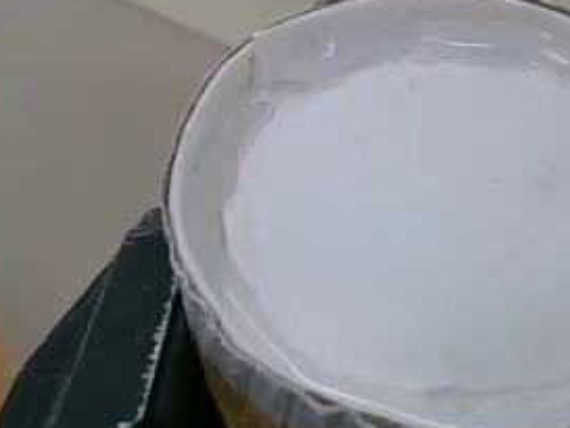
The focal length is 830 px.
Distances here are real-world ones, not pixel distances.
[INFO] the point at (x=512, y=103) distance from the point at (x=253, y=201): 25 millimeters.
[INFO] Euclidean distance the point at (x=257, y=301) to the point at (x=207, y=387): 11 millimeters.
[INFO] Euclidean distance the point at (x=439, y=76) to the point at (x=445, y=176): 11 millimeters.
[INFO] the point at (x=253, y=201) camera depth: 69 millimeters.
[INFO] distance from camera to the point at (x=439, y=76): 74 millimeters.
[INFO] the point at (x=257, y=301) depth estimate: 63 millimeters.
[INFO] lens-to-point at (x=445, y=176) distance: 69 millimeters.
